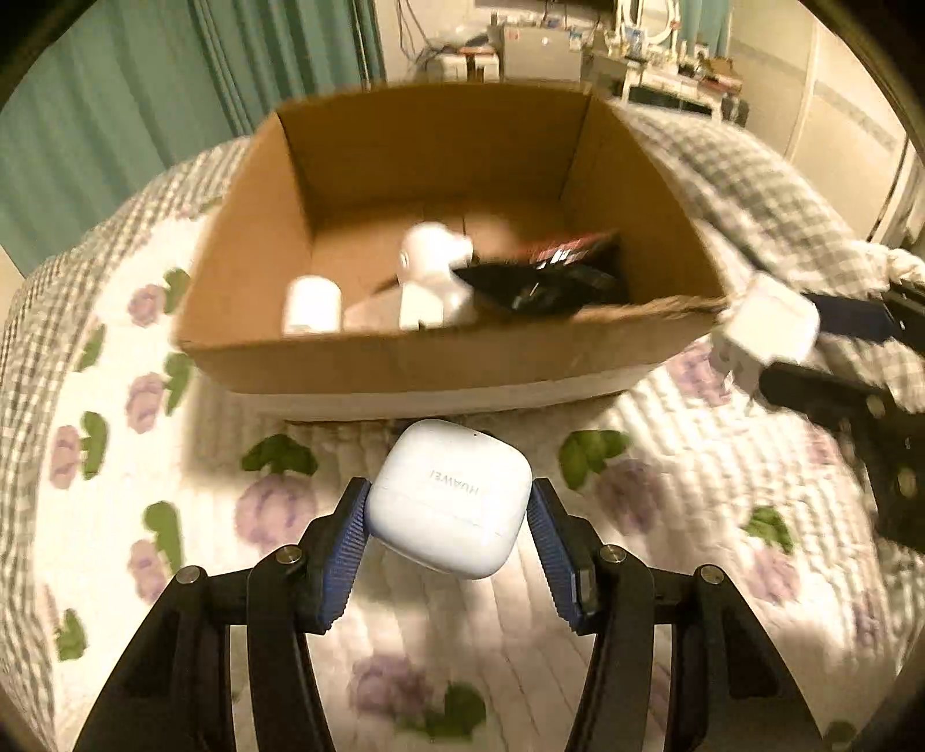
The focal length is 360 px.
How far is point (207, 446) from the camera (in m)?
0.18
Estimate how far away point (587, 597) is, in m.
0.06
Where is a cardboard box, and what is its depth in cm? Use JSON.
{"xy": [515, 165], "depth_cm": 23.1}
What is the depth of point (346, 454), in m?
0.19
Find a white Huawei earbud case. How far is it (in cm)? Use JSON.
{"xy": [448, 500], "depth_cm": 9.5}
